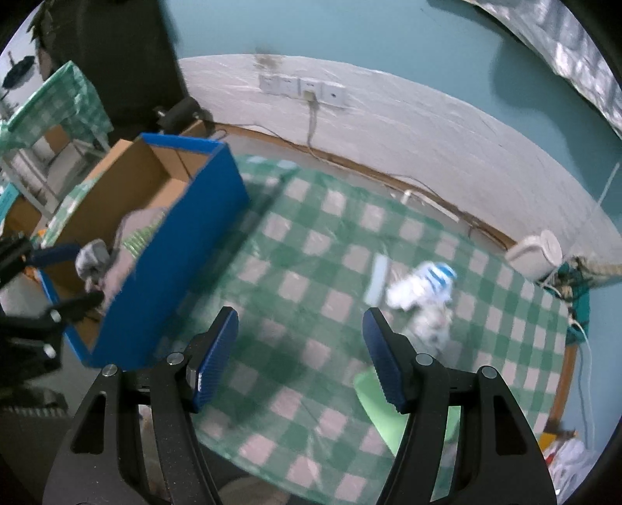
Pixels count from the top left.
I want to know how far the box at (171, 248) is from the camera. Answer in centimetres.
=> I'd say 24 cm.
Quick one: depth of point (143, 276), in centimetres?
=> I'd say 21 cm.
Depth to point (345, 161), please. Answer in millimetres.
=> Its depth is about 860 mm.
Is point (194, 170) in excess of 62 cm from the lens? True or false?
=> False.
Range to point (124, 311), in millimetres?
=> 190 mm from the camera.
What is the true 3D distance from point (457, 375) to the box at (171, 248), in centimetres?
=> Looks like 27 cm.
